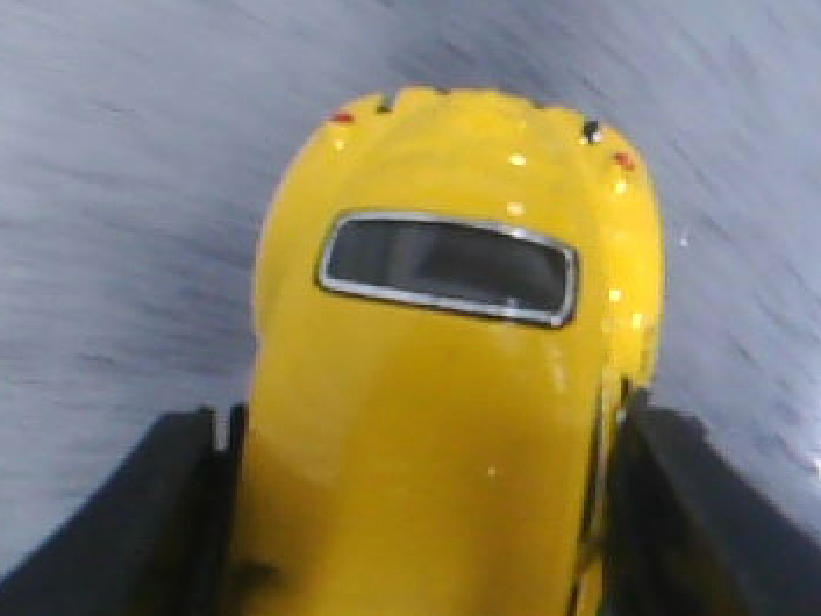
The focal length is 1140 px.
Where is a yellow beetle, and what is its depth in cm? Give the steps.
Location: (457, 277)
Opposite edges: (245, 448), (599, 499)
Size in the image = sqrt((599 - 245)^2 + (499 - 448)^2) = 358 px
Real size: about 3.5 cm
Depth = focal length * real size / size in the image = 1140 * 3.5 / 358 = 11.1 cm
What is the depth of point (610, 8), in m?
0.198
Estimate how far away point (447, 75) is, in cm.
20.2
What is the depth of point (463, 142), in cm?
12.3
